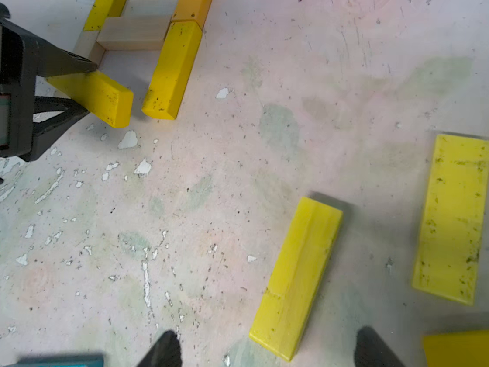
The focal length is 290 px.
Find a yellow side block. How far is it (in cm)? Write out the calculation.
Location: (455, 199)
Edge pixels: (442, 296), (463, 137)
Size in the image = sqrt((463 - 442)**2 + (296 - 137)**2) = 160 px
Real size ~ 9.0 cm
Distance from the camera = focal length * real size / size in the image = 290 * 9.0 / 160 = 16.3 cm
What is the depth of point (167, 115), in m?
0.267
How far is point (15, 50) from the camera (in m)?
0.165
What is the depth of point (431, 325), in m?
0.172
